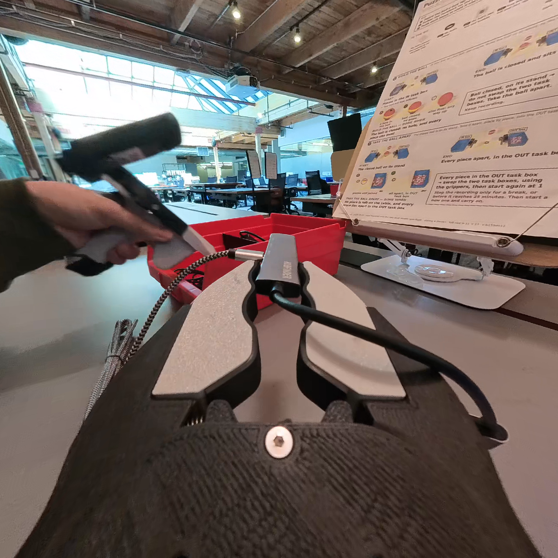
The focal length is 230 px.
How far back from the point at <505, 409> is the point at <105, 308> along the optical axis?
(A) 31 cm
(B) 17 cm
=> B
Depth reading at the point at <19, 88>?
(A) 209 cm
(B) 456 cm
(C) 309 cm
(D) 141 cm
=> B
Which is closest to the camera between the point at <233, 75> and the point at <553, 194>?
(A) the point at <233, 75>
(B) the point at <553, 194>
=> B
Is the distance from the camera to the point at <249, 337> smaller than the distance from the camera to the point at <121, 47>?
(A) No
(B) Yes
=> B
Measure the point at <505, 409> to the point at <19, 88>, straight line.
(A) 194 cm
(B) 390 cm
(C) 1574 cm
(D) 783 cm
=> D
